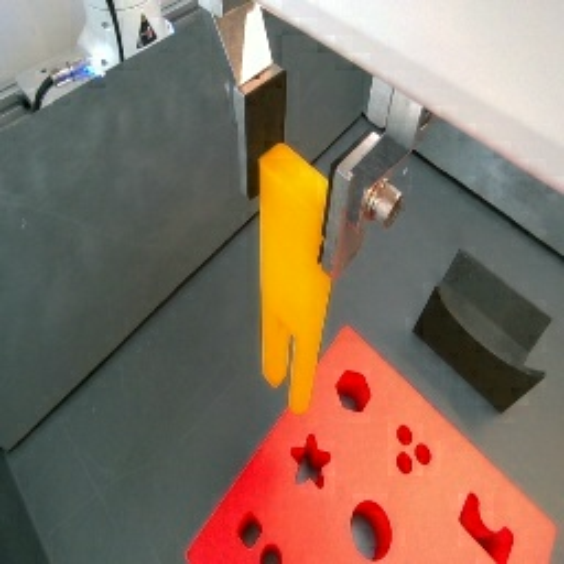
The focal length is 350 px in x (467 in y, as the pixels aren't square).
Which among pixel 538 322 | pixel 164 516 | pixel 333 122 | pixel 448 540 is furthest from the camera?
pixel 333 122

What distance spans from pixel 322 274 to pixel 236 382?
0.873ft

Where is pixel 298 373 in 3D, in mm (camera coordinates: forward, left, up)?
(227, -15, -44)

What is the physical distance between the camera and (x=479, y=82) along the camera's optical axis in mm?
62

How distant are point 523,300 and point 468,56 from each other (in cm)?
44.9

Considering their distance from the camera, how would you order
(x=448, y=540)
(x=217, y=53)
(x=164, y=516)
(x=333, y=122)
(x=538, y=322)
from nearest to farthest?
(x=448, y=540) < (x=164, y=516) < (x=538, y=322) < (x=217, y=53) < (x=333, y=122)

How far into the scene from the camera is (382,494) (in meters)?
0.308

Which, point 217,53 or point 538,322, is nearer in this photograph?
point 538,322

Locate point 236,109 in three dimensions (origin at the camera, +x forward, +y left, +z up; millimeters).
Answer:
(142, 16, 54)

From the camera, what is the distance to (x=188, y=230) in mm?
458

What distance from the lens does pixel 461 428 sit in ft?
1.262

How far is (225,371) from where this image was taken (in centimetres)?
41.1

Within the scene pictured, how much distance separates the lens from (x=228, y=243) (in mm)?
498

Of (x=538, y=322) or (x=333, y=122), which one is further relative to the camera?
(x=333, y=122)

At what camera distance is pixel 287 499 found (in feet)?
1.004

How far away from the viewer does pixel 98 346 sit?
40.2 centimetres

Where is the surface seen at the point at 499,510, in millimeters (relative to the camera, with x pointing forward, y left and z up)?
(304, -199, -151)

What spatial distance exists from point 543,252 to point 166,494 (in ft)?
1.842

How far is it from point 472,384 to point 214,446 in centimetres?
30.4

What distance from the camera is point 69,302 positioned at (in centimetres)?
38.2

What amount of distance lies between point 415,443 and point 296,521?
0.126 meters

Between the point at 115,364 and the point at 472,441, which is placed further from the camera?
the point at 115,364
